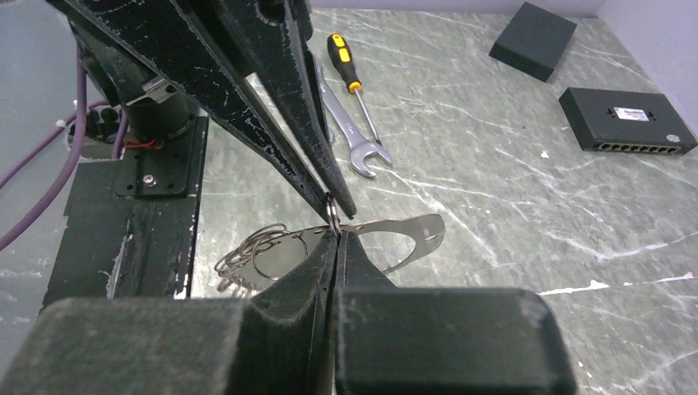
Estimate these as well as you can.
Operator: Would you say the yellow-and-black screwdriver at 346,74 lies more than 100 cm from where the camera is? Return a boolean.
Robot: false
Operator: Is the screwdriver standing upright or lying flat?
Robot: Lying flat
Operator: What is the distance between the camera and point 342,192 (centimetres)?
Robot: 14 cm
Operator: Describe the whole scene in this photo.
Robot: Black gripper jaws are in the foreground, with a second dark pointed gripper reaching in from the upper left and a thin metal piece and wire rings between them. Behind them is a grey marble-patterned surface with hand tools and two dark, box-shaped items on it. Purple cables run along the left side beside a black mount.
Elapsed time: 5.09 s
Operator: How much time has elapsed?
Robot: The elapsed time is 5.09 seconds.
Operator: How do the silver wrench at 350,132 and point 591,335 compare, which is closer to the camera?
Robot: point 591,335
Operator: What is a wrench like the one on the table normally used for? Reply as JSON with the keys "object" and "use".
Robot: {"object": "wrench", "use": "tightening and loosening nuts and bolts"}
